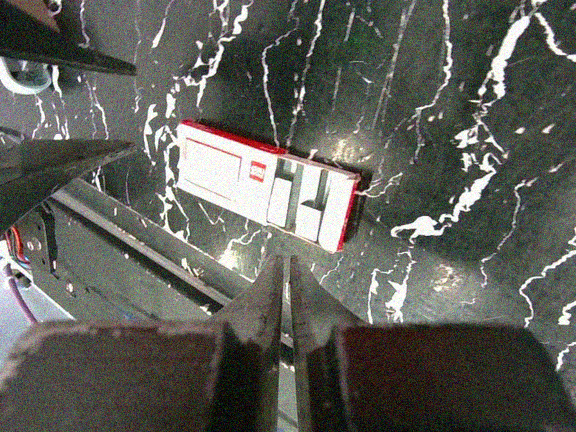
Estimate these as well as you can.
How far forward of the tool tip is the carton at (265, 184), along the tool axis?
1.9 inches
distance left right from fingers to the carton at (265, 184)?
left by 0.4 inches
